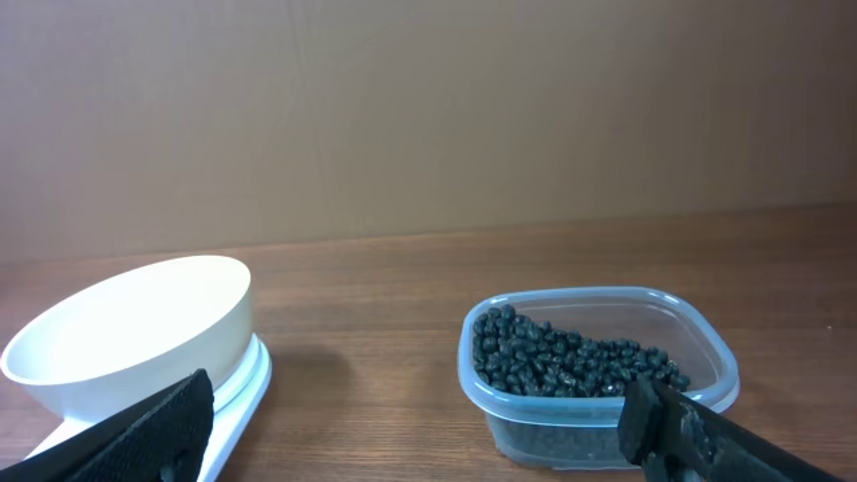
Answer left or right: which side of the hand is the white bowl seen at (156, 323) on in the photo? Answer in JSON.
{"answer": "left"}
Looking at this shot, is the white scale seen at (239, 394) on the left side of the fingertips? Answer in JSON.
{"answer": true}
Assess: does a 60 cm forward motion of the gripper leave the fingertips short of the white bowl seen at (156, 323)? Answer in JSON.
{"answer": false}
